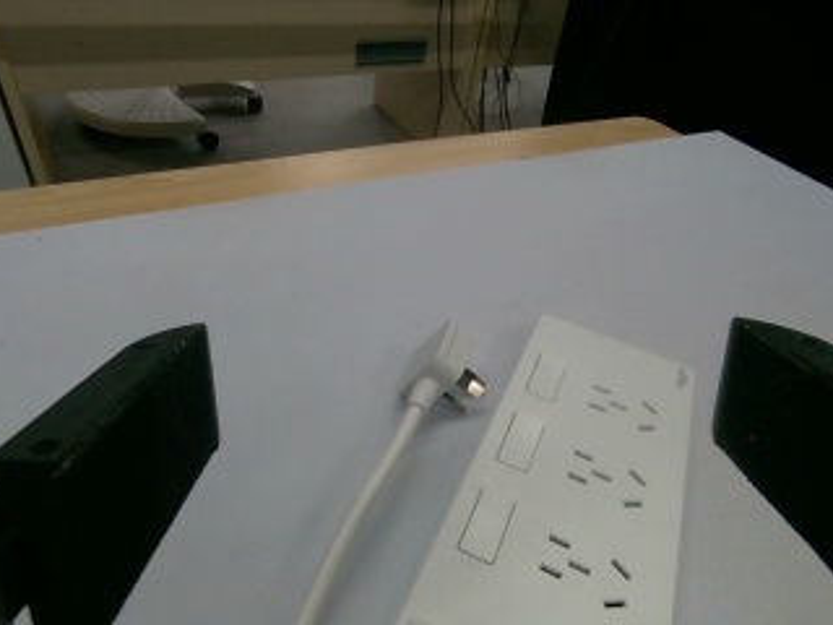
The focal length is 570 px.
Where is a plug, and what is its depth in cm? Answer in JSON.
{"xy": [438, 373], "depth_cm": 26.2}
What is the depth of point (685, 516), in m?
0.253
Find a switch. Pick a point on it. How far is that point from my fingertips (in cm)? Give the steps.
Where the fingertips would meet: pixel (454, 350), depth ≈ 11.4 cm
Switch: pixel (485, 532), depth ≈ 20.9 cm
Ahead = object depth - fingertip depth = 20.9 - 11.4 = 9.5 cm
Right of the fingertips ≈ 2.0 cm
Down from the fingertips ≈ 7.4 cm
Straight-line distance = √(ahead² + right² + down²) = √(9.5² + 2.0² + 7.4²) = 12.2 cm
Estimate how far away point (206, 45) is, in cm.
126.5
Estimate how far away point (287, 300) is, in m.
0.333
